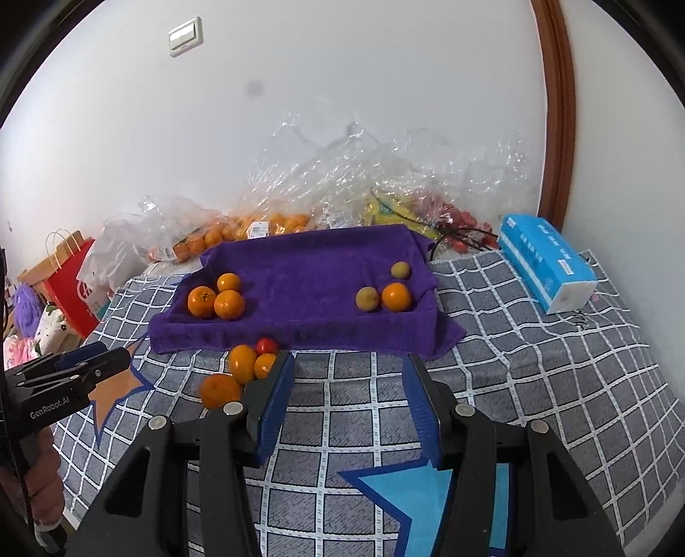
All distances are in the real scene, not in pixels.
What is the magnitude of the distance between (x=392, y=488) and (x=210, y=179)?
2.085 feet

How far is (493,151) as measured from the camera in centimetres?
43.6

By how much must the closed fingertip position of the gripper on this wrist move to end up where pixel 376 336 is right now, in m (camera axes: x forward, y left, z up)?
(0.132, -0.028, -0.009)

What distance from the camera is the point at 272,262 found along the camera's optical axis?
42.2cm

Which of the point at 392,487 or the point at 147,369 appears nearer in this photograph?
the point at 392,487

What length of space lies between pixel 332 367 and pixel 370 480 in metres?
0.121

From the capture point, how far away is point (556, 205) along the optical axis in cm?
45.3

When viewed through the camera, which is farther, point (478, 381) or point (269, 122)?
point (269, 122)

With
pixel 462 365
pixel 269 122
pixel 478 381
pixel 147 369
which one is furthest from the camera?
pixel 269 122

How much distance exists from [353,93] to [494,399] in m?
0.527

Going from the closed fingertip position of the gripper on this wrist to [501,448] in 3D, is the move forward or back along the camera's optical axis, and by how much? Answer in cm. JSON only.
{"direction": "back", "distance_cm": 6.9}

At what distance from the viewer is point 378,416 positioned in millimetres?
207

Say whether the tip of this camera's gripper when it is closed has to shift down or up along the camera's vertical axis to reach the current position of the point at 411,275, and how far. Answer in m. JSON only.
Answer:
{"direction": "up", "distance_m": 0.057}

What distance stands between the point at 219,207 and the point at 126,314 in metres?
0.326

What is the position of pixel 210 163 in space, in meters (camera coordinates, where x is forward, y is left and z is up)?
(0.484, 0.306, 0.286)

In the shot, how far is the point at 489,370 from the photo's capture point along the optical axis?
209 millimetres

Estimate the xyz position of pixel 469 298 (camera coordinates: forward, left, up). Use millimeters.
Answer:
(312, -155, -9)

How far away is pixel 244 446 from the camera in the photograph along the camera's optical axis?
0.202 ft

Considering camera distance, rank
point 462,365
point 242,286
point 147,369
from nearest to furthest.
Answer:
point 462,365 → point 147,369 → point 242,286

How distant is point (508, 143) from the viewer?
42.4 centimetres

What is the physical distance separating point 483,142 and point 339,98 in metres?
0.306

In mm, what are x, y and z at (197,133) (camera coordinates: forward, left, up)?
(434, 332, 349)

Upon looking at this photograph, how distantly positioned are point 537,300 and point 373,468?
282 millimetres

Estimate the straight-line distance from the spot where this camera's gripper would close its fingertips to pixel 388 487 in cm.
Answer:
11.6

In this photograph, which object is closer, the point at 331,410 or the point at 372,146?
the point at 331,410

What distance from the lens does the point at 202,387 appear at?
213mm

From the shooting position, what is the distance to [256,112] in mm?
419
